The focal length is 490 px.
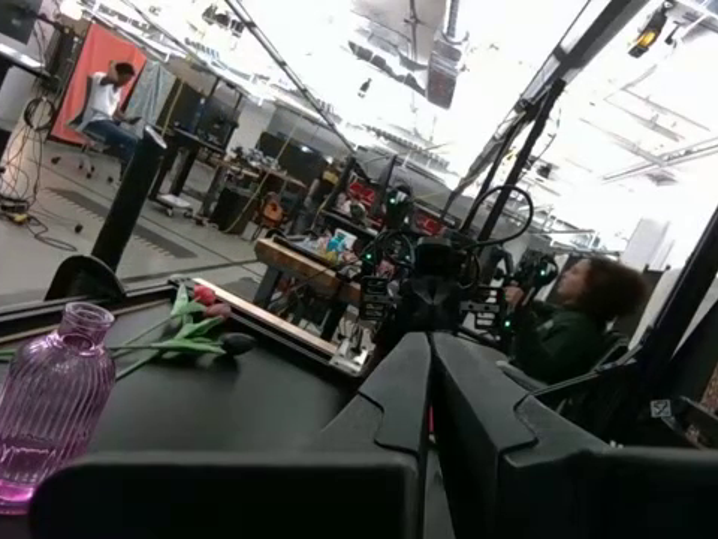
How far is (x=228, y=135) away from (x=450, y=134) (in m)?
2.48

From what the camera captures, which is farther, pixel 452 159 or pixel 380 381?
pixel 452 159

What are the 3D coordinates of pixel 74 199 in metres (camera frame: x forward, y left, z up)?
(4.463, 2.535, 0.620)

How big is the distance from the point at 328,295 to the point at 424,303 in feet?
4.28

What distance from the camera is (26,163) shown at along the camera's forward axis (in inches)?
147.50

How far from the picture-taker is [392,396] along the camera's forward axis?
0.07 m

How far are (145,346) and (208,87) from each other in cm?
541.5

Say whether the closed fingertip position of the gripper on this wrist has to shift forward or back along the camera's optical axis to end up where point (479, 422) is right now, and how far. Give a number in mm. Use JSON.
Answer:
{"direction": "back", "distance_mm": 42}

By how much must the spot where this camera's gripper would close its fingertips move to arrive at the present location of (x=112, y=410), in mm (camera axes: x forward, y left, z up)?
(348, 243, -110)

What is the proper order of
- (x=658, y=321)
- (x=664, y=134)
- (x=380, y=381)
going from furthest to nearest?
(x=664, y=134) > (x=658, y=321) > (x=380, y=381)

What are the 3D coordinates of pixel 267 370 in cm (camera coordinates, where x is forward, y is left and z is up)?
(69.3, 12.9, -14.3)

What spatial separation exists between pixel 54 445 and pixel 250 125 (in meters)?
5.59

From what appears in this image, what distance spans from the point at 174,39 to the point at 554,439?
6.05 m

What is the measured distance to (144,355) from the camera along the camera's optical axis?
58.1 cm

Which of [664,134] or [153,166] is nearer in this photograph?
[153,166]

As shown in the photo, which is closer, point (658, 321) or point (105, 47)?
point (658, 321)

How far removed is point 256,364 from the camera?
695mm

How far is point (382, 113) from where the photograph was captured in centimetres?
514.2

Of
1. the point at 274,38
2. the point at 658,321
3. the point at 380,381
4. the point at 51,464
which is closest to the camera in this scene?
the point at 380,381

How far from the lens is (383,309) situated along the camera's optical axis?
24.43 inches

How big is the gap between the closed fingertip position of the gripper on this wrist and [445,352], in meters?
0.02

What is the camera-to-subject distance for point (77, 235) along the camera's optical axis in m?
3.60

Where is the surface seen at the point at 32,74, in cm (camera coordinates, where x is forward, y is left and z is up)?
(377.0, 244.6, 146.4)

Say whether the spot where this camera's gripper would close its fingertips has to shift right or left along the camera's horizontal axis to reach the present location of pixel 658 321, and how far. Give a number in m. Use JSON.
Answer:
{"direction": "right", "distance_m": 0.439}

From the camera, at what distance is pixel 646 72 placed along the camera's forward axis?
347.7 cm

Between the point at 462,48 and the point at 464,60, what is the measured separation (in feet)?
0.49

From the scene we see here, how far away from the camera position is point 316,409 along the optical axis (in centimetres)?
63.8
